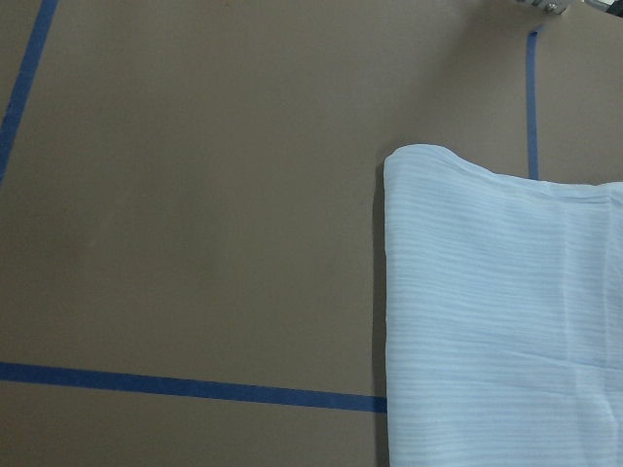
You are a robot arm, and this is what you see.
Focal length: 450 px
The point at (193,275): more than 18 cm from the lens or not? yes
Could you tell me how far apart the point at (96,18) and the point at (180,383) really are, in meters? approx 0.260 m
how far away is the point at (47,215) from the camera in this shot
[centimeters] 28.1 cm or so.
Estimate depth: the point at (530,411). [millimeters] Around 328 mm.
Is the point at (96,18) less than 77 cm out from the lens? yes
